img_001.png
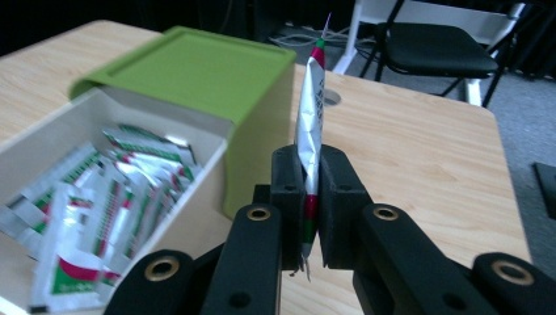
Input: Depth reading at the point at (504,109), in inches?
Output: About 59.8 inches.
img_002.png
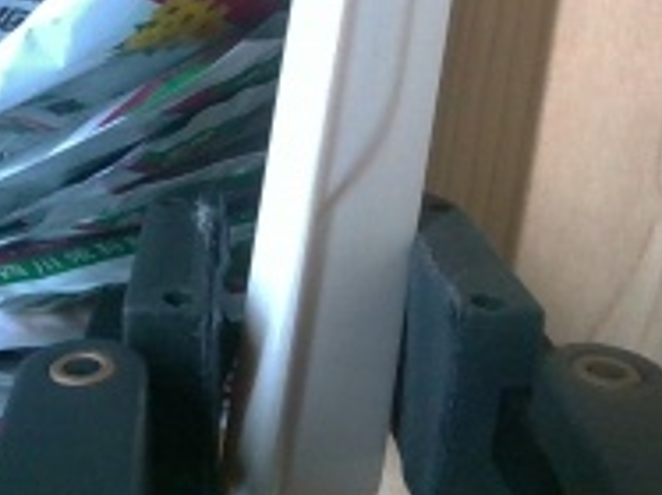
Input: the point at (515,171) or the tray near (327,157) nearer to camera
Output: The tray near (327,157).
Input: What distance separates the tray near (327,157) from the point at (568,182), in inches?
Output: About 2.1 inches.
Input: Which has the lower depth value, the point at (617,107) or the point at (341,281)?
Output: The point at (341,281).
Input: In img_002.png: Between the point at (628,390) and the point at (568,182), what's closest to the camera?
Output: The point at (628,390).
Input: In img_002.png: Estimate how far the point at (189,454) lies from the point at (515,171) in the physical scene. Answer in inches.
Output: About 2.9 inches.
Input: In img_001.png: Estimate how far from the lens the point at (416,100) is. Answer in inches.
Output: About 17.9 inches.
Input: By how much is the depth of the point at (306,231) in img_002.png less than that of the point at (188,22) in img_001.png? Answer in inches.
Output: 57.1 inches.
